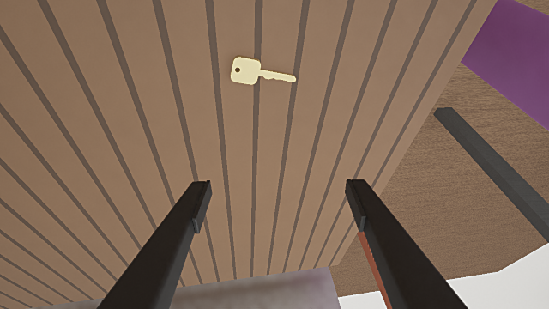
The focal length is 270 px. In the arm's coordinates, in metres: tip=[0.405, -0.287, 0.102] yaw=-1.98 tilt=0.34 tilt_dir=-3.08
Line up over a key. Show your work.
Key: at (254, 71)
Spot straight below the gripper: (253, 67)
Error right in the picture ≈ 0.000 m
Error up in the picture ≈ -0.003 m
Picture right, in the arm's axes = (cos(yaw), sin(yaw)) = (cos(-1.98), sin(-1.98)) = (-0.398, -0.917)
Picture up, in the arm's axes = (-sin(yaw), cos(yaw)) = (0.917, -0.398)
Move = error right × picture right + error up × picture up = 0.000 × (-0.398, -0.917) + (-0.003) × (0.917, -0.398) = (-0.003, 0.001) m
New position = tip + move = (0.405, -0.287) + (-0.003, 0.001) = (0.402, -0.286) m
Distance to move = √((-0.003)² + 0.001²) = 0.003 m
Lined up before the move (within 0.02 m)? 0.003 < 0.02, so yes
